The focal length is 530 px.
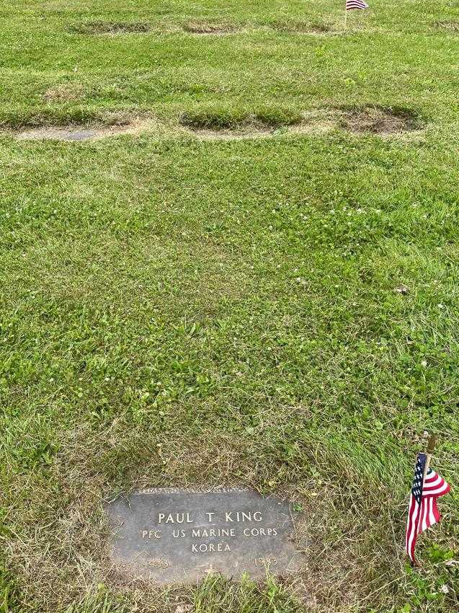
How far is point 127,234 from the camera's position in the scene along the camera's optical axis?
16.8 feet

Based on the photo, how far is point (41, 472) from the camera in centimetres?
313

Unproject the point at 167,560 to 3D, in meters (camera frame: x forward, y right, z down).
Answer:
(2.80, -0.33, 1.34)

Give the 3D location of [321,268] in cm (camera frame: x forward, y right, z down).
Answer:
(470, 82, -34)

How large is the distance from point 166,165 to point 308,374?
355 centimetres

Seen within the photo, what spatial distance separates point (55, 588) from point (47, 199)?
404 cm

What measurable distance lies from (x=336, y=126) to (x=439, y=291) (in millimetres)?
3594

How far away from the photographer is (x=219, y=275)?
15.2ft

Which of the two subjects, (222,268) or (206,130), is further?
(206,130)

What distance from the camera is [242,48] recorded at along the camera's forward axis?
10.2 meters

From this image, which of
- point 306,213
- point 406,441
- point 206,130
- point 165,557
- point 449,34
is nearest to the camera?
point 165,557

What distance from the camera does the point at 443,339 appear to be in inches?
157

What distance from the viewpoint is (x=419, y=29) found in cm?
1149

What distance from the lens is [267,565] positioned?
2.78m

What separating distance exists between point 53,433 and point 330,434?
5.76 feet

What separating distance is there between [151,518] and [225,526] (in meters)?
0.42

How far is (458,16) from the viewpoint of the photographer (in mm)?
12414

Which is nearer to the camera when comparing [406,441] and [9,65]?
[406,441]

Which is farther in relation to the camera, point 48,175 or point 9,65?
point 9,65

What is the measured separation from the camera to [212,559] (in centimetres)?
281

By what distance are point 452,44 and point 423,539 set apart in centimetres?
1058

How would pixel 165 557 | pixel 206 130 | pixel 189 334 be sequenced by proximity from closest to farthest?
pixel 165 557, pixel 189 334, pixel 206 130

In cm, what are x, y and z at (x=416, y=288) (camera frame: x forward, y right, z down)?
(444, 156, -15)
